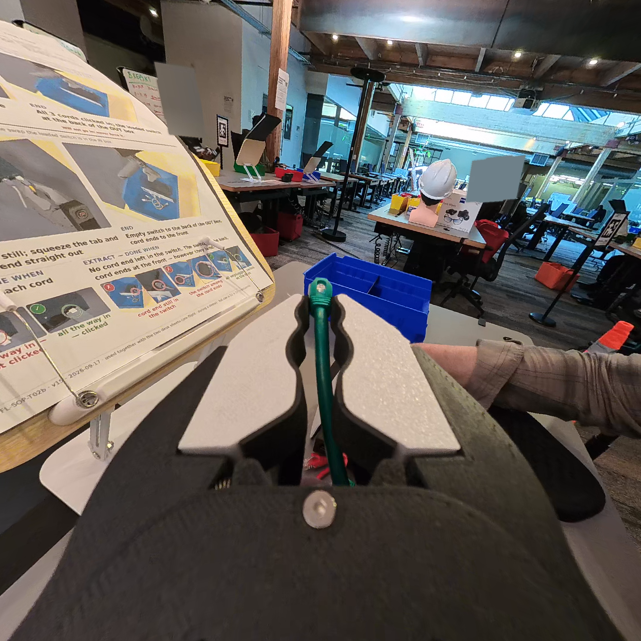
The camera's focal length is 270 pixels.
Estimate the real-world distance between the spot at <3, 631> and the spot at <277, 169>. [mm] 3479 millimetres
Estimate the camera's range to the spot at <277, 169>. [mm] 3086 millimetres
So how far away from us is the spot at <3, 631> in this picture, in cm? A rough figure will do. 20 centimetres
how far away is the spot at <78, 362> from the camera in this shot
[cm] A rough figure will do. 19 centimetres
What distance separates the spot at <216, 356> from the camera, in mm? 89 millimetres
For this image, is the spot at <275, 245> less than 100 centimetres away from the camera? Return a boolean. false
